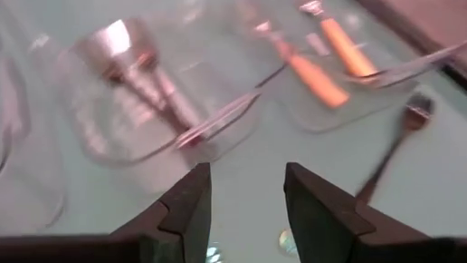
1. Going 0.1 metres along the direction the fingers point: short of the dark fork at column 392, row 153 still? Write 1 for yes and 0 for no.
1
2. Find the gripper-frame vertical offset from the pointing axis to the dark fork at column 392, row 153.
0.073 metres down
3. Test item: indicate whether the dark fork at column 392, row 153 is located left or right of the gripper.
right
